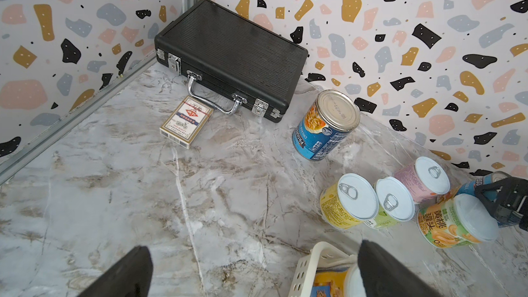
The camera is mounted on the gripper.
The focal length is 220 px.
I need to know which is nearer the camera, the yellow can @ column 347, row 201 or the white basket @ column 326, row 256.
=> The white basket
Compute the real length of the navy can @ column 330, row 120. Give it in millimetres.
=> Approx. 136 mm
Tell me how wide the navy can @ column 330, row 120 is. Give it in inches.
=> Approx. 3.0 in
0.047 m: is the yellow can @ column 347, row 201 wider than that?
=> Yep
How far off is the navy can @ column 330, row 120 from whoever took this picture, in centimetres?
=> Approx. 36.5 cm
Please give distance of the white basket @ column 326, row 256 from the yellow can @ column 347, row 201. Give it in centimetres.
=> Approx. 9.8 cm
